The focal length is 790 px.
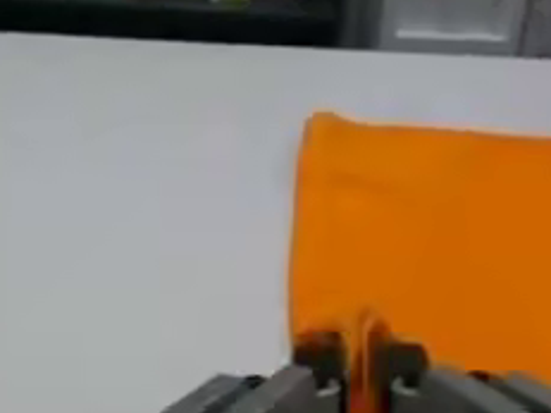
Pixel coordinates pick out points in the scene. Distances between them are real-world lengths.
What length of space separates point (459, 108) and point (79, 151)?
245mm

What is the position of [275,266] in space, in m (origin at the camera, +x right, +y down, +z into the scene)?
(0.000, 0.027, 0.367)

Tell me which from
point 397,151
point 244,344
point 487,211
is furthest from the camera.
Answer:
point 397,151

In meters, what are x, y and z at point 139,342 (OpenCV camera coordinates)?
(-0.054, 0.054, 0.322)

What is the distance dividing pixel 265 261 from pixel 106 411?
0.108 meters

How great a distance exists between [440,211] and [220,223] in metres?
0.114

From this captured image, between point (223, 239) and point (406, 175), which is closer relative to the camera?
point (223, 239)

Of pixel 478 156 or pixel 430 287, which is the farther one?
pixel 478 156

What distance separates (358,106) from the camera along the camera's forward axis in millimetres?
514

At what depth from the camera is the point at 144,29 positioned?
74.34 inches

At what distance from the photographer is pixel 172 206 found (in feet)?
1.325

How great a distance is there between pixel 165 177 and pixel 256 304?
0.375ft

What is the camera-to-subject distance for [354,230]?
392mm

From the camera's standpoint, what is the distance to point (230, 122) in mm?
486

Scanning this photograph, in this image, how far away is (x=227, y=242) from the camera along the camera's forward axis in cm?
38.0

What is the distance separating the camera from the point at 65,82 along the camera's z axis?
0.521 m

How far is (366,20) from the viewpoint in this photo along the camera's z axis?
1.654 meters

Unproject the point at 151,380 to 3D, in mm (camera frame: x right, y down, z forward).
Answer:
(-47, 66, 304)

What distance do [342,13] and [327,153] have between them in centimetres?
128.9

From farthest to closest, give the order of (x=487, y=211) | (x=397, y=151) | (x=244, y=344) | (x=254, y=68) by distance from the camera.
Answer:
(x=254, y=68) > (x=397, y=151) > (x=487, y=211) > (x=244, y=344)

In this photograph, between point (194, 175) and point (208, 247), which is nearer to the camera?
point (208, 247)

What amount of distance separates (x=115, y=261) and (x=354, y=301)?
0.110 m

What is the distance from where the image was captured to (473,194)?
42.1 cm
